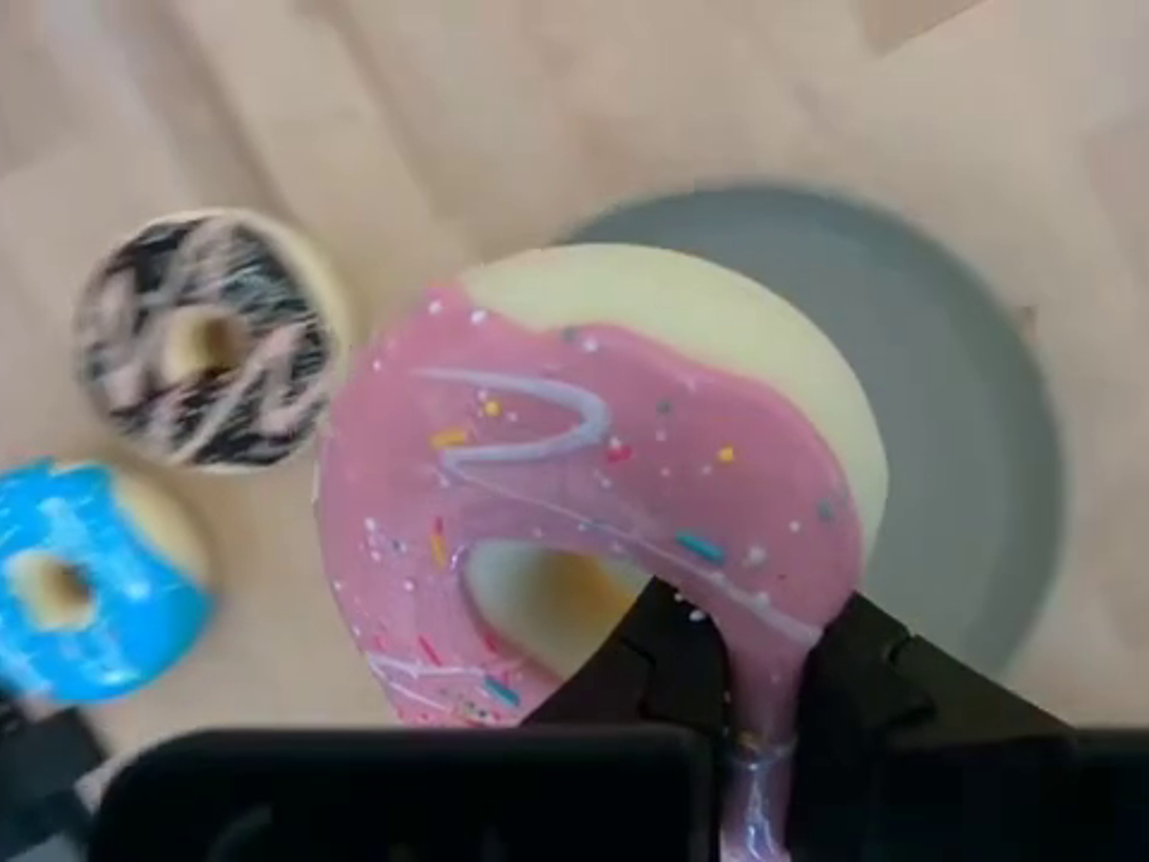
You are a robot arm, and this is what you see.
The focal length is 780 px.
[request] How broad is the chocolate donut located at (211, 334) in cm?
[reply] 7.9
[request] Tell me the distance between the large pink-iced donut located at (604, 408) and the blue donut located at (51, 516). I need it in cm.
[reply] 24.7
[request] Tell me which of the large pink-iced donut located at (604, 408) and the chocolate donut located at (211, 334) sits nearer to the lens.
[reply] large pink-iced donut
